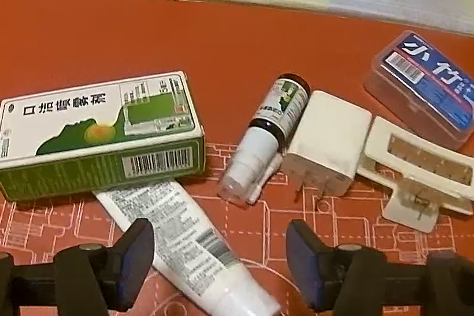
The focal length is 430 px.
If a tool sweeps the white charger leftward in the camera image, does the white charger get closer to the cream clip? no
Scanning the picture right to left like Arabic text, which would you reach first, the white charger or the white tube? the white charger
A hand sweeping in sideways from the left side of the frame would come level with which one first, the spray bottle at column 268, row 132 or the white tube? the white tube
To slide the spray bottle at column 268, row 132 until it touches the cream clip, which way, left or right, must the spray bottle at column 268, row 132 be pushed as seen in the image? right
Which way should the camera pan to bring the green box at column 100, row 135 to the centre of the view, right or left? left
